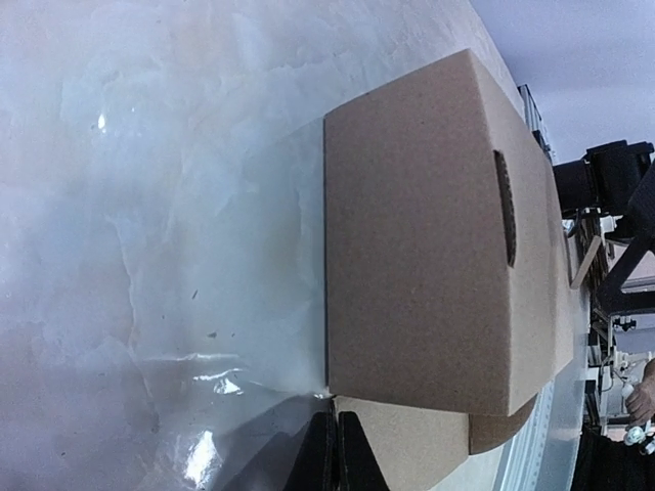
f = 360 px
Q: ok so point 76,74 and point 349,112, which one is further away from the camera in this shot
A: Point 349,112
Q: Straight-line distance, point 321,464 to point 374,161?
A: 8.9 centimetres
Q: distance camera point 374,161
A: 11.5 centimetres
Q: Now determine: point 355,377 or point 321,464, which is farther from the camera?
A: Point 355,377
Q: Camera-to-point 201,34 range?
A: 9.7 centimetres
Q: How far away does point 154,50 sit from the point where this was shot?
A: 8.5 centimetres
